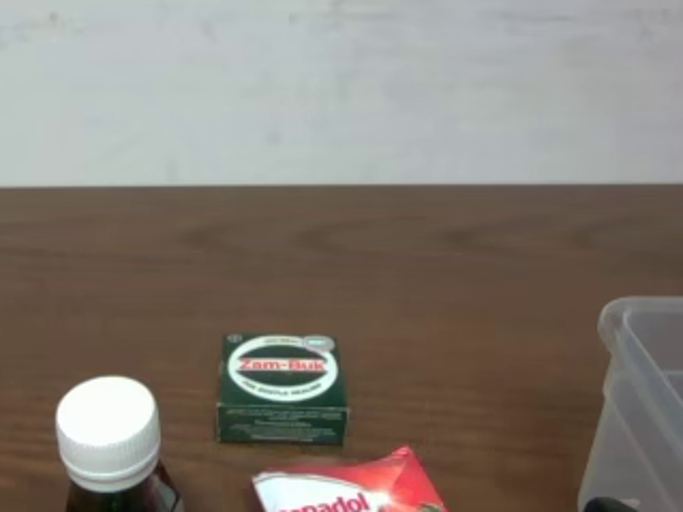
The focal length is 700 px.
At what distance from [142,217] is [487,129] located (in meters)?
0.298

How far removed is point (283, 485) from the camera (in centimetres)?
27.1

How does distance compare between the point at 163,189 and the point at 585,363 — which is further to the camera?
the point at 163,189

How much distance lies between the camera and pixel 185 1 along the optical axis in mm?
538

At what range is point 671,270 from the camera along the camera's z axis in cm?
52.5

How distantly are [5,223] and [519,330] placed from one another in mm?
396

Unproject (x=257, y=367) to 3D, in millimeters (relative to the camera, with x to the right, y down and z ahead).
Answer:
(-43, 56, 348)

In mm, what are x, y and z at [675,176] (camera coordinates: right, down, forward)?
(283, -67, 659)

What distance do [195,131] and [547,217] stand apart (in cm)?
29.5

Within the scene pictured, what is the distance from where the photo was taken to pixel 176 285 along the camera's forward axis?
1.520 feet

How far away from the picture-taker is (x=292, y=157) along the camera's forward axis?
61.1cm

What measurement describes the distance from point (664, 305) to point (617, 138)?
391 millimetres

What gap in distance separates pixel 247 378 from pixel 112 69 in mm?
334

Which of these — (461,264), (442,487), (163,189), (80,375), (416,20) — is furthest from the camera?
(163,189)

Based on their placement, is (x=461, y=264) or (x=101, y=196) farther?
(x=101, y=196)

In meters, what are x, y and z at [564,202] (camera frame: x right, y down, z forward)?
(0.181, -0.043, 0.619)

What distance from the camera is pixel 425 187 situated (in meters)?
0.634

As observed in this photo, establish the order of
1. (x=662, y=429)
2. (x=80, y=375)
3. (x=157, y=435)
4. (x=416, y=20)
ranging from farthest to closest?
(x=416, y=20)
(x=80, y=375)
(x=662, y=429)
(x=157, y=435)

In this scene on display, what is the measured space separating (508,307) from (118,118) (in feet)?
1.139

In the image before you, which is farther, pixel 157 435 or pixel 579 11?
pixel 579 11

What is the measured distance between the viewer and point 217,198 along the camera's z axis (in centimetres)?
59.4

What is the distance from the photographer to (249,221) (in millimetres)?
555

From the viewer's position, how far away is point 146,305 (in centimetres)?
44.2
